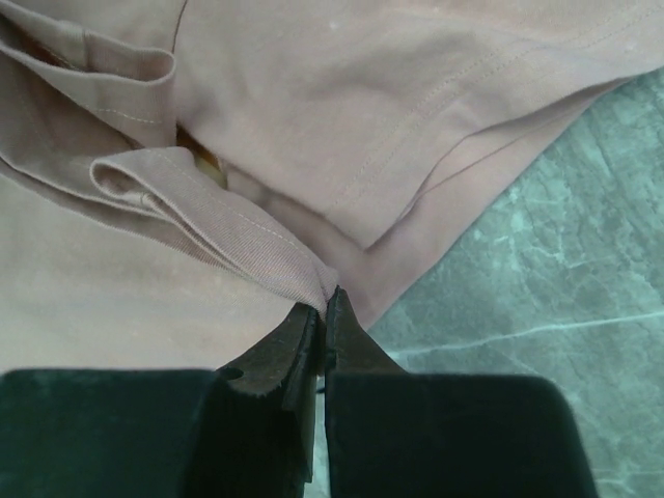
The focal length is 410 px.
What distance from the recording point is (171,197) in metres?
0.14

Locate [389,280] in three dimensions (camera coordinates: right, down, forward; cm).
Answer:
(2.4, 1.6, 19.6)

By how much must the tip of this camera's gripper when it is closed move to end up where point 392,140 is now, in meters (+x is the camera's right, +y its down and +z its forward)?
(0.027, -0.063, 0.022)

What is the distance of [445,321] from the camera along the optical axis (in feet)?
0.67

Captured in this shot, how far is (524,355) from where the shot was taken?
8.09 inches

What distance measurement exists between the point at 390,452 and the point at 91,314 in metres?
0.22

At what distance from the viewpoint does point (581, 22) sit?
0.537 feet

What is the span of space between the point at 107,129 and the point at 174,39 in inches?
1.85

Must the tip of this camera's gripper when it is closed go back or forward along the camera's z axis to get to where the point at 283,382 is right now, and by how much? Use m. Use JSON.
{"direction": "back", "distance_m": 0.081}

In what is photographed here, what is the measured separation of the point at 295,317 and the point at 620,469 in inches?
8.70

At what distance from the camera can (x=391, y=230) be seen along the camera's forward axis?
186 mm

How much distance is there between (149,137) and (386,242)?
109 millimetres

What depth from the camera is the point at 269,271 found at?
138mm

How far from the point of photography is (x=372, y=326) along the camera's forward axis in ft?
0.68

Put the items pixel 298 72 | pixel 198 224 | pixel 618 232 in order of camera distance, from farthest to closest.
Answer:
pixel 618 232, pixel 298 72, pixel 198 224

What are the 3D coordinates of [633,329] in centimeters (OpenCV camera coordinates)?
(14.4, 4.1, 19.8)

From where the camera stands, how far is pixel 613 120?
0.573 feet

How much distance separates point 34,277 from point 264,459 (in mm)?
201

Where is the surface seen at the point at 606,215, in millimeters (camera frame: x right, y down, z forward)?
(122, -14, 185)

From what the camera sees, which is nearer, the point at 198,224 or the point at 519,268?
the point at 198,224

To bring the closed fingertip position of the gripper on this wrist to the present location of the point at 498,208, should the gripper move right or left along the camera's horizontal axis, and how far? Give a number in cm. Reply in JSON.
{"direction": "right", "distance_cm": 7.8}

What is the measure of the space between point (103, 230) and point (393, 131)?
0.458ft

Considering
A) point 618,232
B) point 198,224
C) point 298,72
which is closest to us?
point 198,224

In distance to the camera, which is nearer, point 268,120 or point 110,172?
point 110,172

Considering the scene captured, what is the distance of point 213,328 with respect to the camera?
0.19 meters

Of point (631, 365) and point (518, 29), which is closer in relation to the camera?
point (518, 29)

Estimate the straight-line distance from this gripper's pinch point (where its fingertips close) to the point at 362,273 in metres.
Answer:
0.05
